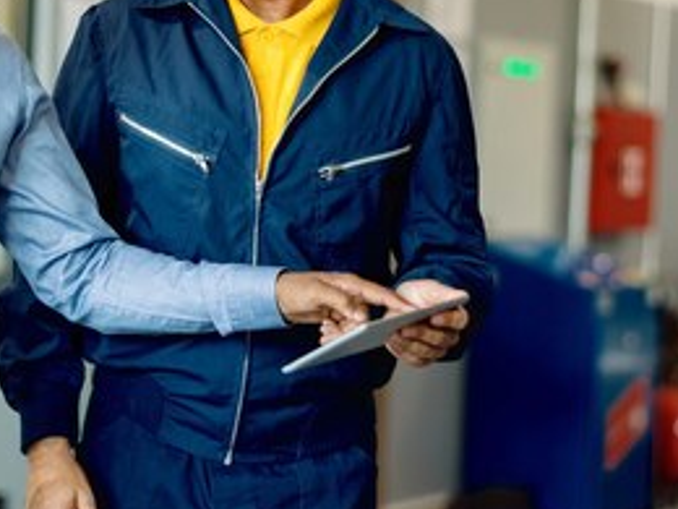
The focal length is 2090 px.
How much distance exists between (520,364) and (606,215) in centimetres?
131

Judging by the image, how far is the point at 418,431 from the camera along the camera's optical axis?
26.6 feet

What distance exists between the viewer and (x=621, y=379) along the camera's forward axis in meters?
8.32

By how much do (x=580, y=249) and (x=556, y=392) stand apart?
43.1 inches

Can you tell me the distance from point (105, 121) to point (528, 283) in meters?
5.51

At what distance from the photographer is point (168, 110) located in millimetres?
2752

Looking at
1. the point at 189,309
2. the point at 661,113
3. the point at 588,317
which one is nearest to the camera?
the point at 189,309

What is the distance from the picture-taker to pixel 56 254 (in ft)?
8.67

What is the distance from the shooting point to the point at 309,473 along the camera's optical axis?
273cm

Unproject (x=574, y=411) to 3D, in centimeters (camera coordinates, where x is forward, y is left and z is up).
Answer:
(811, -91, -61)

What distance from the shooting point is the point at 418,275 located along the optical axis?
9.09 feet

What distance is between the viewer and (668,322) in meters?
9.20

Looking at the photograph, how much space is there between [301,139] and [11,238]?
1.31ft

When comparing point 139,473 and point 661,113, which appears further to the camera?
point 661,113

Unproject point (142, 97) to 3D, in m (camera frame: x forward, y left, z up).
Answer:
(2.77, 0.26, 0.21)

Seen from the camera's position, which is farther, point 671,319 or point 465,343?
point 671,319

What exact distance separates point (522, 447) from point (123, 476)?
5.63 m

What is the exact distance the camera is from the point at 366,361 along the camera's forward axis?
110 inches

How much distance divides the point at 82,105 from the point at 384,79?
1.34ft

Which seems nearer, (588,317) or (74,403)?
(74,403)

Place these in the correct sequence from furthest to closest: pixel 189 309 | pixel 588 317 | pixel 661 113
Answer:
pixel 661 113
pixel 588 317
pixel 189 309

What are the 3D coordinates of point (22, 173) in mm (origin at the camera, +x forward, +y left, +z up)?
(2634, 398, 102)

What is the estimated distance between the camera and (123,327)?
105 inches
